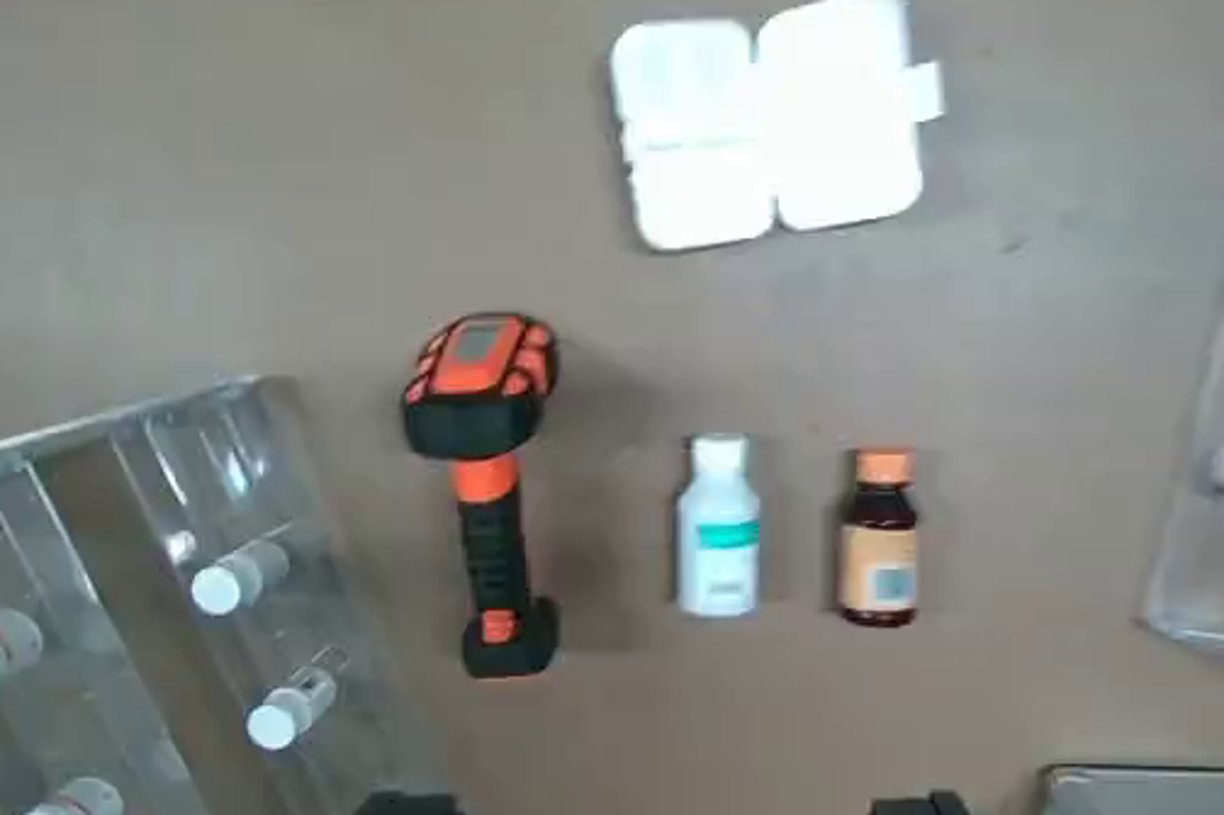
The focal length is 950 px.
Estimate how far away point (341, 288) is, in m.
0.533
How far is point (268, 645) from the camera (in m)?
0.585
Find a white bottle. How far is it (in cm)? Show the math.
Position in the image: (716, 509)
Opposite edges: (719, 436), (719, 616)
Apparent size = 616 - 436 = 180 px
Physical size ≈ 10.1 cm
Distance = focal length · physical size / apparent size = 950 · 10.1 / 180 = 53.3 cm
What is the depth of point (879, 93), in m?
0.475
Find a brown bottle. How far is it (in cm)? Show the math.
Position in the image: (879, 521)
Opposite edges: (877, 451), (877, 626)
Apparent size = 626 - 451 = 175 px
Physical size ≈ 9.9 cm
Distance = focal length · physical size / apparent size = 950 · 9.9 / 175 = 53.7 cm
